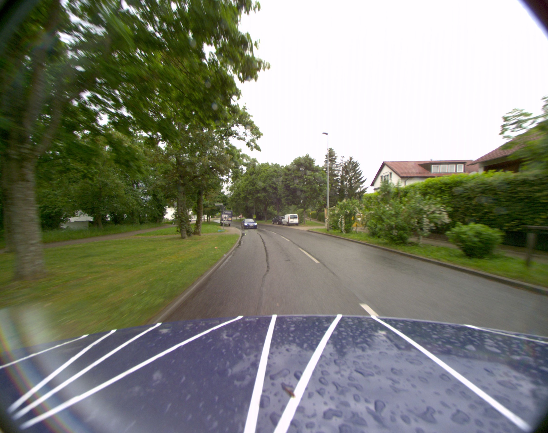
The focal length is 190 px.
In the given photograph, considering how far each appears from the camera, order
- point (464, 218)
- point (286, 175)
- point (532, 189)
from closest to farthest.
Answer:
point (532, 189) → point (464, 218) → point (286, 175)

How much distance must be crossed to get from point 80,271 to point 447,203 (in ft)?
47.0

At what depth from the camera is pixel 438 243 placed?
9.90m

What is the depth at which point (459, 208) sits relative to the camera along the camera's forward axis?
8.62 meters

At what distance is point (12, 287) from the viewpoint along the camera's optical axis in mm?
3589

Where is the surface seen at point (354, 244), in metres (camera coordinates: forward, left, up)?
(10.64, -4.37, -1.42)

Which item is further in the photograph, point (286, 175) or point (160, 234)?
point (286, 175)

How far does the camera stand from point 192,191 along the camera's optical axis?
1474cm

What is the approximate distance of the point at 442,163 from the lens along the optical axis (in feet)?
96.3

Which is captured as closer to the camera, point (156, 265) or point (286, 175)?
point (156, 265)

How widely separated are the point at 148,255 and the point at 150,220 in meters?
35.3

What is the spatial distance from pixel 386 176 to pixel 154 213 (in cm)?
4133

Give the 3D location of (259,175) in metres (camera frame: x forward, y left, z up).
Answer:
(43.20, 3.57, 9.77)

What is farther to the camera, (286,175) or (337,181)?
(337,181)

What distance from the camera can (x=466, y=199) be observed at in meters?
8.30

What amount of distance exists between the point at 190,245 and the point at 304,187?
20.5 meters

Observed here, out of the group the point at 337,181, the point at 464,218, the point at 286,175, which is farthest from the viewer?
the point at 337,181

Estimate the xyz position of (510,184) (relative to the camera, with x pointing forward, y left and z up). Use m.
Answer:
(6.72, -8.24, 1.20)

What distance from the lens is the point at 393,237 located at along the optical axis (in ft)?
28.5

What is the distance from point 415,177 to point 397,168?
3.26 metres

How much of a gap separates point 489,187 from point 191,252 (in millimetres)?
12316

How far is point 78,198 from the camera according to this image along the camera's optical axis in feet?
59.9

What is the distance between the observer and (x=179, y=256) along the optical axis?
757cm
